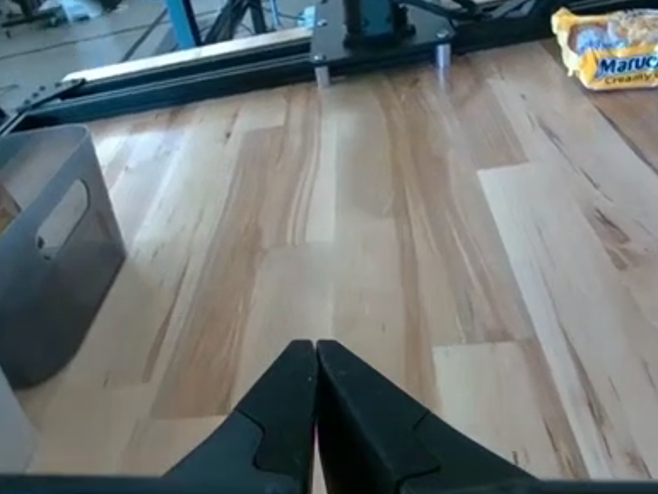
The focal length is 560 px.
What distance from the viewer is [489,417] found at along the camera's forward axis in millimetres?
217

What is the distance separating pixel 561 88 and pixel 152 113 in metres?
0.36

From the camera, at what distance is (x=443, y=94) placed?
0.46 m

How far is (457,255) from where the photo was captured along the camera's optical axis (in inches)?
11.74

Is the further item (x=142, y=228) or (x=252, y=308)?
(x=142, y=228)

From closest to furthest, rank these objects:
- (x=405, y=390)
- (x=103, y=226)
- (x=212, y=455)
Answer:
1. (x=212, y=455)
2. (x=405, y=390)
3. (x=103, y=226)

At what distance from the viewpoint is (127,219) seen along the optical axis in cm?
38.6

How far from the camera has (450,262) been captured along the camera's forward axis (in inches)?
11.57

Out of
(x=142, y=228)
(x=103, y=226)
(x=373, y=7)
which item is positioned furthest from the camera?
(x=373, y=7)

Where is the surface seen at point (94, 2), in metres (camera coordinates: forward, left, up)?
(0.199, 0.086, 0.090)

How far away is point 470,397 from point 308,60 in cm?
39.2

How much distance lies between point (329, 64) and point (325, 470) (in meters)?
0.47

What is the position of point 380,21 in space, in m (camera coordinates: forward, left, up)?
(0.509, -0.044, 0.200)

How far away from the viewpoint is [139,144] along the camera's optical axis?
1.602 feet

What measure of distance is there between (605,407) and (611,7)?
40.4 cm

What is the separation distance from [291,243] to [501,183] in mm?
130

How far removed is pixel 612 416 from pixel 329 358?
16.1cm

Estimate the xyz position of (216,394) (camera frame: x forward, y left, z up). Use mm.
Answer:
(245, 51, -67)

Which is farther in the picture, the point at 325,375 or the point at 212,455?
the point at 325,375

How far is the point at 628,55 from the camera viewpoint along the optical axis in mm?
390

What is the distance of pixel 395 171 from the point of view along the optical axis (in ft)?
1.24

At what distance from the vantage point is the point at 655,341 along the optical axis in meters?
0.23
